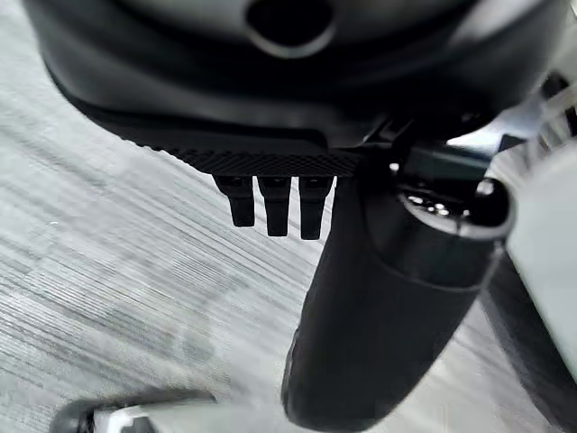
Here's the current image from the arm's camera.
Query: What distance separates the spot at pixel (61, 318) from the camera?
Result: 35 cm, roughly.
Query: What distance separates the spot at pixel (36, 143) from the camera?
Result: 39 cm, roughly.
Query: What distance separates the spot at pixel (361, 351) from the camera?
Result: 8 cm, roughly.
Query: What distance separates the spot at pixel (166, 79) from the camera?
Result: 5 cm, roughly.
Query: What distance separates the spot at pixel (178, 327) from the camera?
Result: 40 cm, roughly.
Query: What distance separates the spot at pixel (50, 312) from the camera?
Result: 35 cm, roughly.
